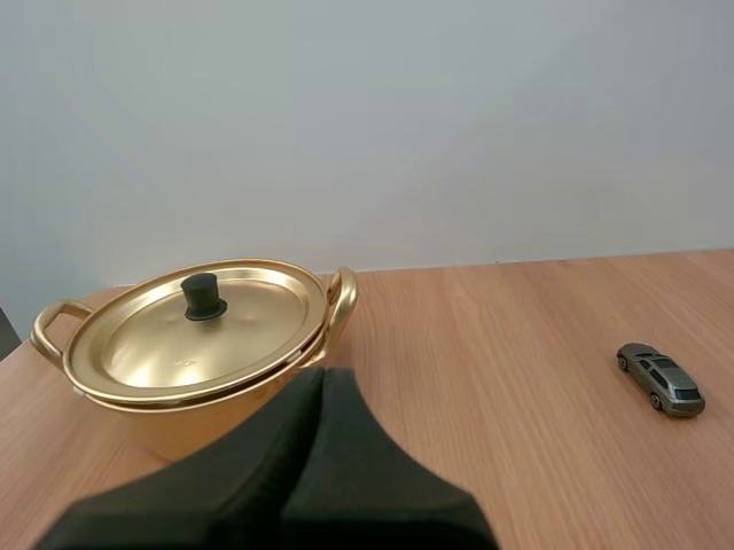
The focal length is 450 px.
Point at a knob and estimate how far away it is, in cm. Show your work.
Location: (204, 297)
Opposite edges: (200, 273), (207, 319)
Apparent size = √((207 - 200)² + (319 - 273)²) = 47 px
True size ≈ 3.2 cm
Depth = focal length · true size / apparent size = 450 · 3.2 / 47 = 30.6 cm
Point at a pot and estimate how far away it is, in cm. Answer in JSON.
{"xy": [138, 415], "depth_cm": 23.6}
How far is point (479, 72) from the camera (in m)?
0.41
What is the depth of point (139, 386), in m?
0.24
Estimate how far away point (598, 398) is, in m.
0.31
